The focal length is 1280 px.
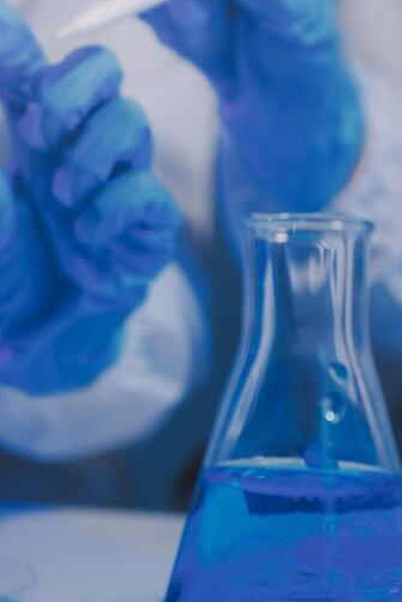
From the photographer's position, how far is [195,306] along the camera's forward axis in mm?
1390

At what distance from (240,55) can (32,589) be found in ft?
1.67

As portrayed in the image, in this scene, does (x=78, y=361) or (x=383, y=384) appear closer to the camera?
(x=78, y=361)

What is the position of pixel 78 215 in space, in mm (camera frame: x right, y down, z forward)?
(-95, -66, 985)

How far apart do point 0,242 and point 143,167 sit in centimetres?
12

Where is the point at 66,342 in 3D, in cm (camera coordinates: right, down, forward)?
(-12, 4, 112)

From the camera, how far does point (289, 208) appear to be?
124 cm

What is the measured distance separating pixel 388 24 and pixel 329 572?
1.06 m

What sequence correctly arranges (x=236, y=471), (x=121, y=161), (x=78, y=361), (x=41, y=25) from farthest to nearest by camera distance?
(x=41, y=25) → (x=78, y=361) → (x=121, y=161) → (x=236, y=471)

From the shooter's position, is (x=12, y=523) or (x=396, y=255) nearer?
(x=12, y=523)

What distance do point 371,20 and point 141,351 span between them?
18.8 inches

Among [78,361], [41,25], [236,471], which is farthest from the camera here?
[41,25]

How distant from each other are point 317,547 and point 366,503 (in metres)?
0.03

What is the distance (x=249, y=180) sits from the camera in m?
1.24

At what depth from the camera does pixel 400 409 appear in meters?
1.47

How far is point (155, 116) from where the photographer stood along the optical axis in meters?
1.40

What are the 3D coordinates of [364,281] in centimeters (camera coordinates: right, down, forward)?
(7, -1, 52)

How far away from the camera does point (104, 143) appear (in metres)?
0.91

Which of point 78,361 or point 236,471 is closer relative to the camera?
point 236,471

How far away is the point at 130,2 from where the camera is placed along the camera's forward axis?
0.81 meters

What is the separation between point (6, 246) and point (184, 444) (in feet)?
1.91

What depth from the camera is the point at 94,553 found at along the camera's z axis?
3.14ft

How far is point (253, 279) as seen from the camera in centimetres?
52
